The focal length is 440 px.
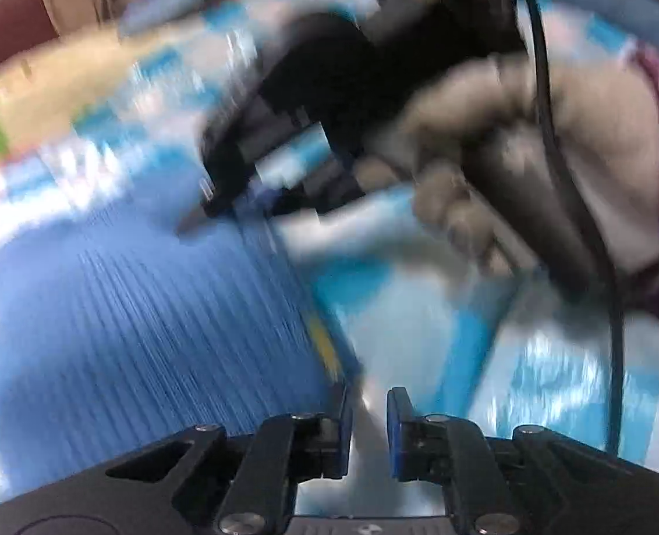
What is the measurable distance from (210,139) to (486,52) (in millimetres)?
112

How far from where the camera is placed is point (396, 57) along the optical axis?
0.478ft

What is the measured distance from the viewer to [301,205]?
0.747 feet

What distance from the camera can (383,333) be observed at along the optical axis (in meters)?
0.197

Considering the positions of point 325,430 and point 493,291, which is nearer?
point 325,430

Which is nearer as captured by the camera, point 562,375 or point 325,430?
point 325,430

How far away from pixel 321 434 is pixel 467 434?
35mm

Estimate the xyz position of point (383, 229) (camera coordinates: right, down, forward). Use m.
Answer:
(0.034, -0.024, 0.271)

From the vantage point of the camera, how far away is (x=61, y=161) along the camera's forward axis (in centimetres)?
40.9

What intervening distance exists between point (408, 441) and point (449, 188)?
83 mm

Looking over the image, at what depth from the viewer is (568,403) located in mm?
128

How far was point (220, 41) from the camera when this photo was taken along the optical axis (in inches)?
19.22

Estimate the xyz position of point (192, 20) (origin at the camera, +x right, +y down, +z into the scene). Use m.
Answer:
(-0.266, -0.467, 0.695)

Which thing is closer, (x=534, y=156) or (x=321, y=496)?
(x=534, y=156)

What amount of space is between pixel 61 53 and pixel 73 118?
0.569m

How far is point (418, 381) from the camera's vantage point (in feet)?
0.584

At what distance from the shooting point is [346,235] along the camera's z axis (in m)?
0.274
